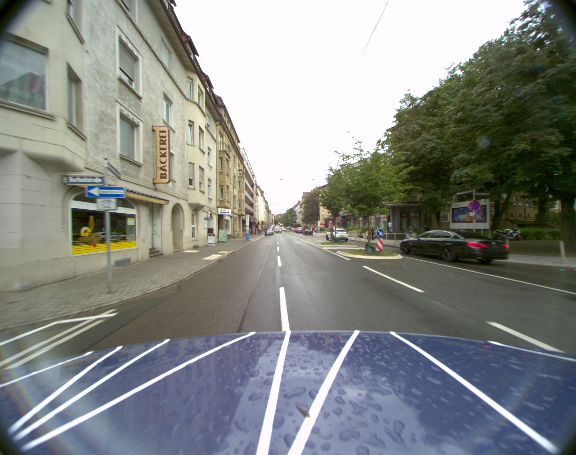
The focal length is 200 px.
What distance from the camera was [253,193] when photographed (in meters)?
57.2

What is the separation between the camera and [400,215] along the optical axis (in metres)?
28.4

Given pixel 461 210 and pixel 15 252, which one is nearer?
pixel 15 252

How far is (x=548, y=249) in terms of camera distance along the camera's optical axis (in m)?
12.7

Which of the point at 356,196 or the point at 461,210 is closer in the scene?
the point at 356,196

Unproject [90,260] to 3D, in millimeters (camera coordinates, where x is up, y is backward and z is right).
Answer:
(-1096, -7098, -6972)

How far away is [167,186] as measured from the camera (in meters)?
11.3

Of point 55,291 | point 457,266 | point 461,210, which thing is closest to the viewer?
point 55,291

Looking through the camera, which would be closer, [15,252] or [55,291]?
[15,252]

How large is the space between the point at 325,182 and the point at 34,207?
413 inches

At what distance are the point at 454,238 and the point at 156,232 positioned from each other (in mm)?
16055

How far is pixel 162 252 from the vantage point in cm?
1144

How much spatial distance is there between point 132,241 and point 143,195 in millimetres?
2306

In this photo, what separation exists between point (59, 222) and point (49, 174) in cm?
142

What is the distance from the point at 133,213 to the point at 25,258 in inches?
167

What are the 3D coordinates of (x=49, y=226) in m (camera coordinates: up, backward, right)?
(0.09, -5.85, -6.93)

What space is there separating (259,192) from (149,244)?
6086 centimetres

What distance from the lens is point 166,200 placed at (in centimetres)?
1195

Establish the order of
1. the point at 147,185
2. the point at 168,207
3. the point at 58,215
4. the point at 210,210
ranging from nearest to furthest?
the point at 58,215 → the point at 147,185 → the point at 168,207 → the point at 210,210

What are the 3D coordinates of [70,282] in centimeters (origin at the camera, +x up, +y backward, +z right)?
(-165, -631, -683)

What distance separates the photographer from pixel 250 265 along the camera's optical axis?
9457 mm

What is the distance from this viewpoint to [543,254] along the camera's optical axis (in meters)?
11.0

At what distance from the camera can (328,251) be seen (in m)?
13.3
